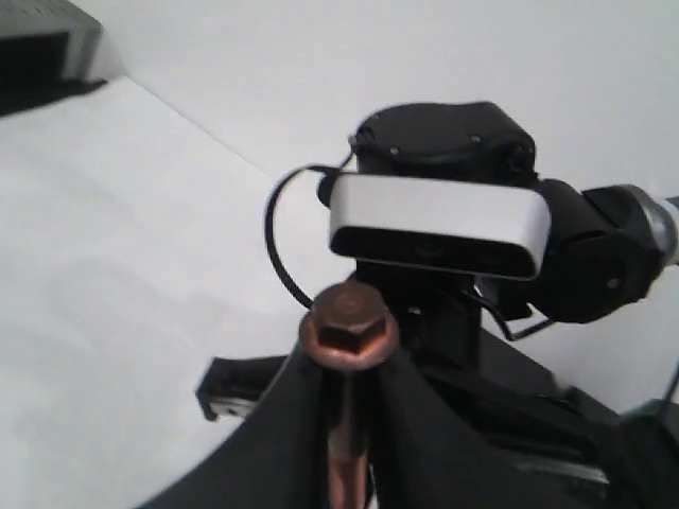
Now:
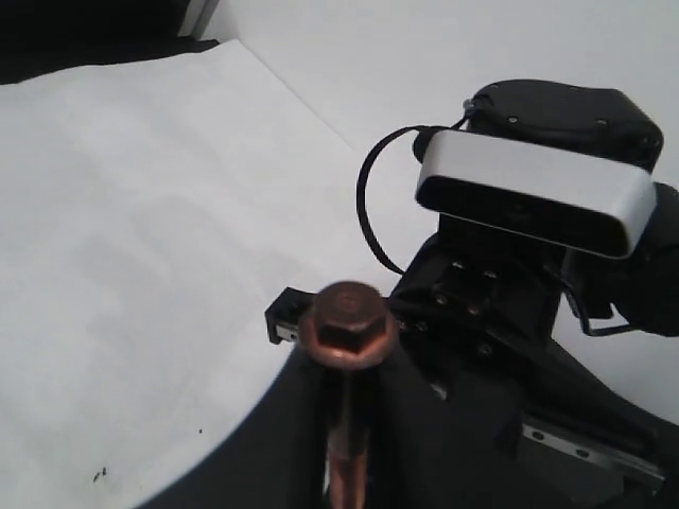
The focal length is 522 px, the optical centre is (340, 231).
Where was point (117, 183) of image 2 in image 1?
[11, 247]
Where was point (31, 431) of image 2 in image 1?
out of view
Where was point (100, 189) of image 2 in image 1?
out of view
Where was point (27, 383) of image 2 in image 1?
out of view
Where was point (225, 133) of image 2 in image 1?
[126, 174]
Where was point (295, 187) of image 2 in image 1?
[209, 219]
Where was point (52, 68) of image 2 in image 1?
out of view
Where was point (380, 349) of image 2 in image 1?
on the gripper
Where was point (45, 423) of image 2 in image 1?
out of view
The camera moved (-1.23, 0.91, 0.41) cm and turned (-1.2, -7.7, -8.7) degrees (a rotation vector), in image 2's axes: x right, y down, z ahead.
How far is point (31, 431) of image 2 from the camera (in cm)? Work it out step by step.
Match in image 1: out of view, so can't triangulate
Estimated depth ≈ 30.1 cm
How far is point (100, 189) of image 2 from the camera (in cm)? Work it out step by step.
Match in image 1: out of view, so can't triangulate
Estimated depth ≈ 45.1 cm
